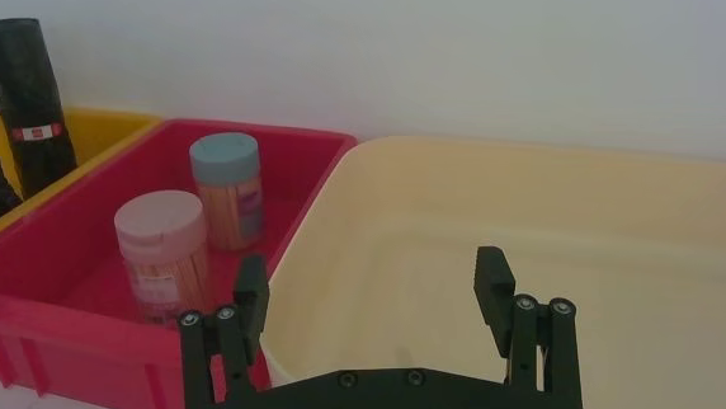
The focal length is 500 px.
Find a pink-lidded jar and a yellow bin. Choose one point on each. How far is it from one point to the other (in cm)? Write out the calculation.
Pink-lidded jar: at (160, 225), depth: about 27.3 cm
Yellow bin: at (100, 134), depth: about 46.5 cm
Offset across the image: about 14.2 cm
Depth offset = 46.5 - 27.3 = 19.2 cm
Distance = sqrt(offset across the image^2 + depth offset^2) = sqrt(14.2^2 + 19.2^2) = 23.9 cm
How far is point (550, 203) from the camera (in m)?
0.374
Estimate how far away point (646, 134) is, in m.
0.362
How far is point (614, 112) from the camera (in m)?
0.359
